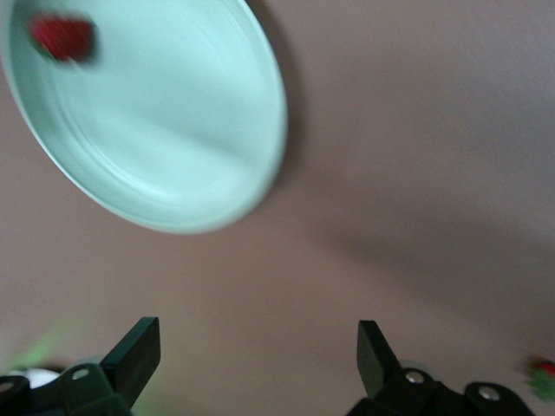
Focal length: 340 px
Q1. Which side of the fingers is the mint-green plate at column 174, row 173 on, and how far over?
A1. 8 cm to the left.

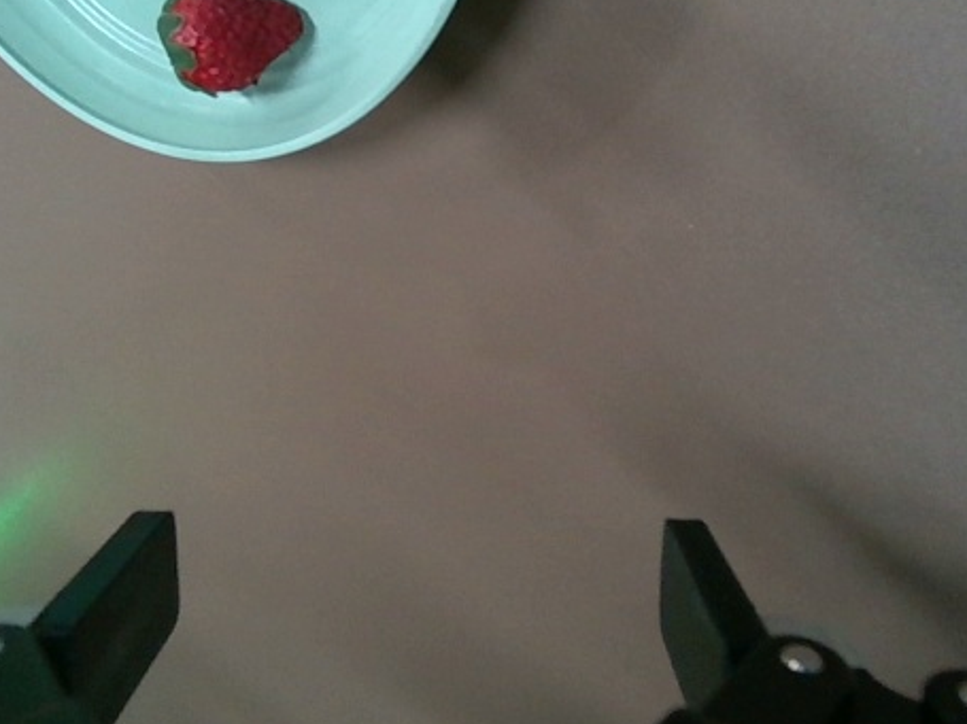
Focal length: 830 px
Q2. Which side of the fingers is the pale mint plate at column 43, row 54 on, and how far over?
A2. 12 cm to the left.

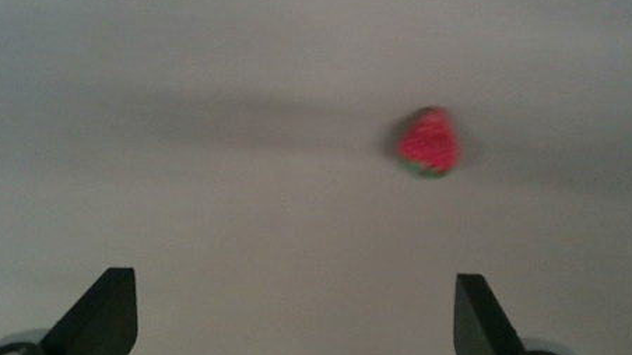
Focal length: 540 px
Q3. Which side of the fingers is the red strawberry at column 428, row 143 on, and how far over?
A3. 6 cm to the right.

